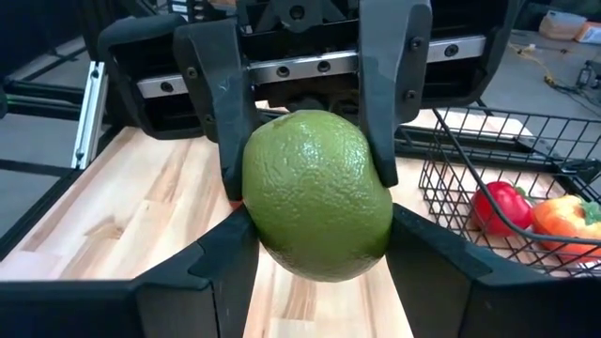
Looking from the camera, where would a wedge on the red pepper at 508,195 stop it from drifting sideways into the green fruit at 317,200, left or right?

left

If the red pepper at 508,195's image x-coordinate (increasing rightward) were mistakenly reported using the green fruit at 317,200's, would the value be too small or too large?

too small

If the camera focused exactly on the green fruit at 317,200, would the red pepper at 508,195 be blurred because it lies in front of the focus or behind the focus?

behind the focus

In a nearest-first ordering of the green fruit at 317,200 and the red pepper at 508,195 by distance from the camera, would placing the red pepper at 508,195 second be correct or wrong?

correct

